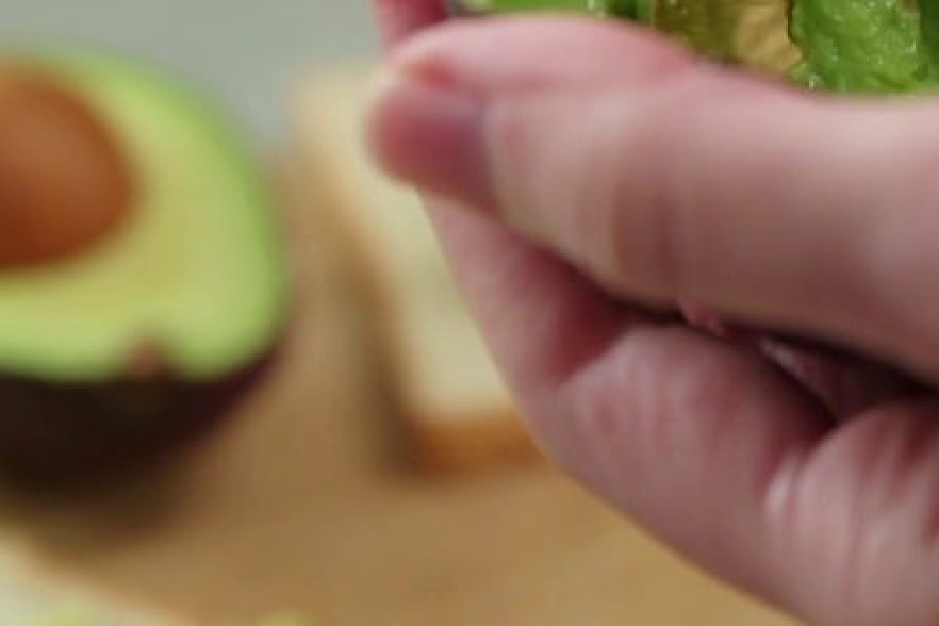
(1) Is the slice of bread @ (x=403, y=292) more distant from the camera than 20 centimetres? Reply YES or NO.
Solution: YES
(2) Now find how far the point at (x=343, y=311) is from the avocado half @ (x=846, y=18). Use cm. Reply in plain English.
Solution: distance from the avocado half @ (x=846, y=18) to the point at (x=343, y=311) is roughly 19 centimetres
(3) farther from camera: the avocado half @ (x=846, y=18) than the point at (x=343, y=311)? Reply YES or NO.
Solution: NO
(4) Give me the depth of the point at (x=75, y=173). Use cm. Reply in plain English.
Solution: From the viewpoint of this photo, the point at (x=75, y=173) is 57 centimetres away.
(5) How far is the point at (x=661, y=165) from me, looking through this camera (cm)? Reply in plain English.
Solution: The point at (x=661, y=165) sits 36 centimetres from the camera.
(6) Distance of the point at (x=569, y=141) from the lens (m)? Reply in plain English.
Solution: The camera sees the point at (x=569, y=141) at a depth of 0.36 metres.
